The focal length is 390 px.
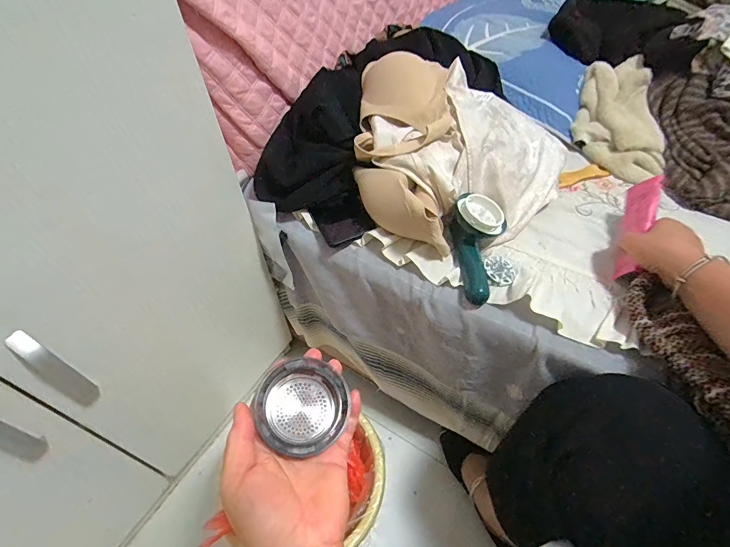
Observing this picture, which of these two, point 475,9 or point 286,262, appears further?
point 475,9

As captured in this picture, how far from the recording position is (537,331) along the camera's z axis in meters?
0.478

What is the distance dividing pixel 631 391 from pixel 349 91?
586mm

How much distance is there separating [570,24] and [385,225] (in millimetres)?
725

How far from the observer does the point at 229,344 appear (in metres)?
0.706

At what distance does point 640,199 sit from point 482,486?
50.8cm

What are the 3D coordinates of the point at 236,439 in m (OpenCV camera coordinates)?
(-0.093, 0.121, 0.285)

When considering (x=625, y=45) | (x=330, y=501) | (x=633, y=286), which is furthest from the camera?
(x=625, y=45)

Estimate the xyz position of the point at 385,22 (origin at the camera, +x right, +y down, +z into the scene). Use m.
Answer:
(0.044, -0.533, 0.831)

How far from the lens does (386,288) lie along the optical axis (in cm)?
55.1

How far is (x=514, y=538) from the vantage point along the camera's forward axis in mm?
609

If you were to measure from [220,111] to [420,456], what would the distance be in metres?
0.708

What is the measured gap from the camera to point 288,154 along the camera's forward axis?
0.607 metres

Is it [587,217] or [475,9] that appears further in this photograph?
[475,9]

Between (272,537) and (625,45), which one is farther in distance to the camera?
(625,45)

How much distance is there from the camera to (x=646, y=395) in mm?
424

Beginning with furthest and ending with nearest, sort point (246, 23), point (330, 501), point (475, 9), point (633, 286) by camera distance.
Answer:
point (475, 9) > point (246, 23) > point (633, 286) > point (330, 501)

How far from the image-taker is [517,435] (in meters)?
0.587

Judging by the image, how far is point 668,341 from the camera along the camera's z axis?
416mm

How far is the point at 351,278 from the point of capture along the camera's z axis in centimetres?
58.1

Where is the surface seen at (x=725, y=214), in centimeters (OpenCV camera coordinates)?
(57.0, -9.3, 61.9)

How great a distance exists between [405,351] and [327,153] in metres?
0.337

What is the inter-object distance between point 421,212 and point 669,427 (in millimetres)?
353
